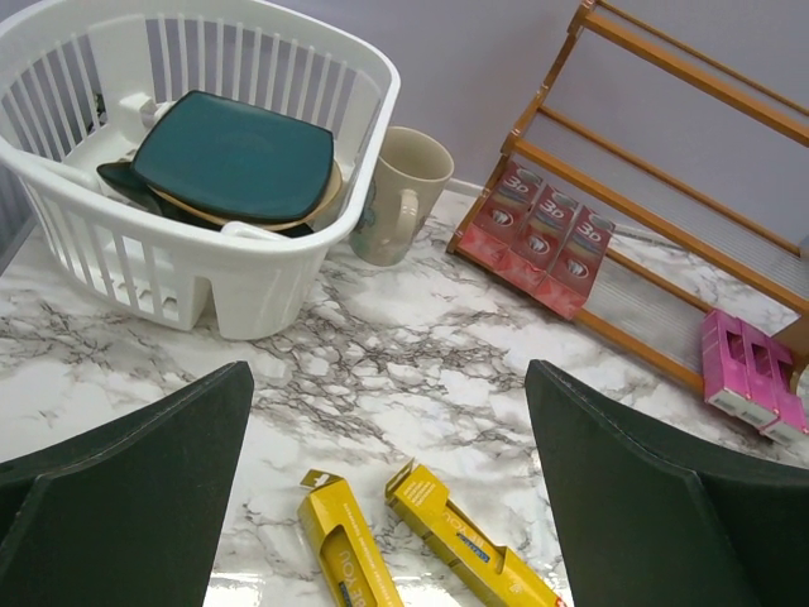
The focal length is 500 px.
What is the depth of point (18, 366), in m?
0.401
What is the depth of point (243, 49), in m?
0.612
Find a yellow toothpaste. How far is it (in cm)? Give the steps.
Position in the image: (358, 578)
Edges: (317, 556), (370, 532)
Size in the image = sqrt((370 - 317)**2 + (556 - 532)**2) = 58 px
Actual size ~ 4.5 cm
Depth = focal length * actual size / size in the image = 500 * 4.5 / 58 = 38.8 cm
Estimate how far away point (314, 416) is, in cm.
45.5
